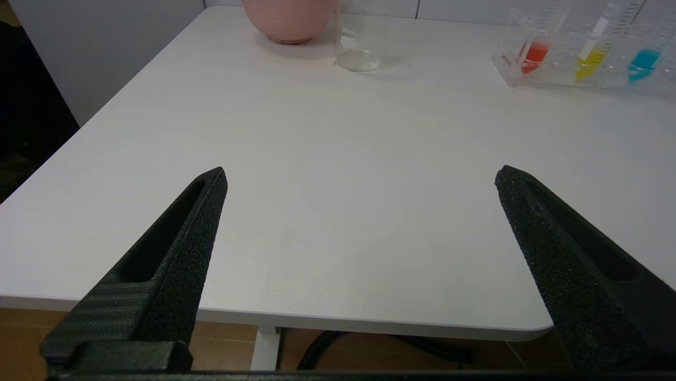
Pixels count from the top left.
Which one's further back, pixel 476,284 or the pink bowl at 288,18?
pink bowl at 288,18
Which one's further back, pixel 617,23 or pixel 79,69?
pixel 79,69
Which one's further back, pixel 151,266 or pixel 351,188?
pixel 351,188
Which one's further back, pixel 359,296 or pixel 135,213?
pixel 135,213
